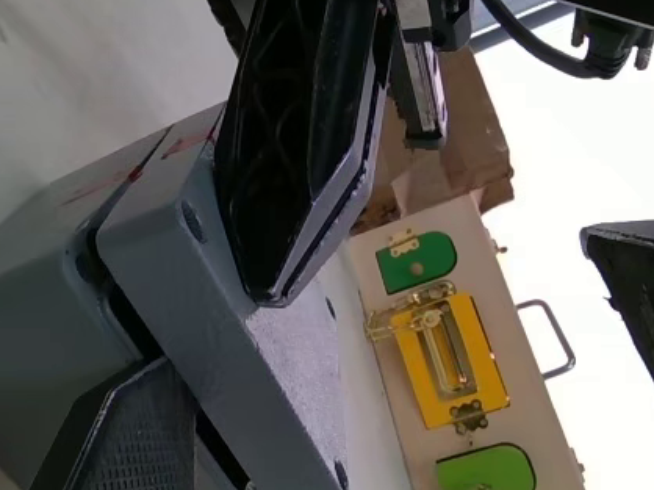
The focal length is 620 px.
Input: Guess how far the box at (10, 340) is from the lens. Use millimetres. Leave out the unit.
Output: 99
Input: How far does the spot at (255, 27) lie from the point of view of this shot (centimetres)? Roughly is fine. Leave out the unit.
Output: 12
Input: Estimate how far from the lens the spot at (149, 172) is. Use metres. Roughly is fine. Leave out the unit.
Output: 0.11
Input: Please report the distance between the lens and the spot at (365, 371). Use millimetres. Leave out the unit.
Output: 479
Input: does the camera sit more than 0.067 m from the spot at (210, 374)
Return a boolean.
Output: true
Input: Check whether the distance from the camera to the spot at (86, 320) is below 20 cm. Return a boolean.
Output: true
